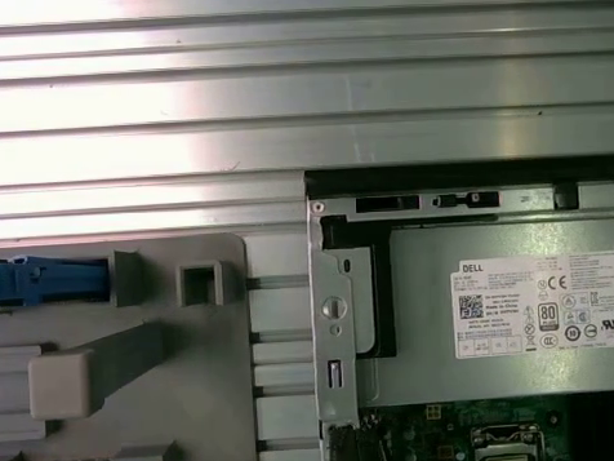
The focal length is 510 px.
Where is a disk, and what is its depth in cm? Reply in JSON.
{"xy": [41, 282], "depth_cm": 25.4}
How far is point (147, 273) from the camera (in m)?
0.371
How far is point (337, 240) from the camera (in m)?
0.210
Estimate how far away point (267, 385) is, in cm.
37.5
